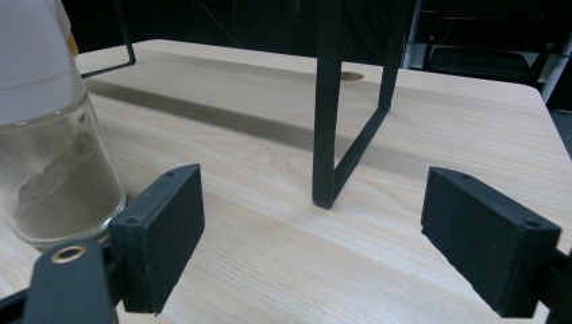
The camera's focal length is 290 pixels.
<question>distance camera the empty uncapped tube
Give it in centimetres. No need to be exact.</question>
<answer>This photo doesn't show any empty uncapped tube.</answer>
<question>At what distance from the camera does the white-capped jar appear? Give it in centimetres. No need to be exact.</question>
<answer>The white-capped jar has a depth from the camera of 9cm.</answer>
